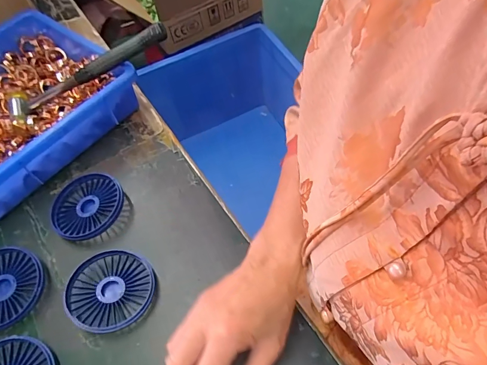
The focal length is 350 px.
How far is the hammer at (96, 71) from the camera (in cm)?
45.3
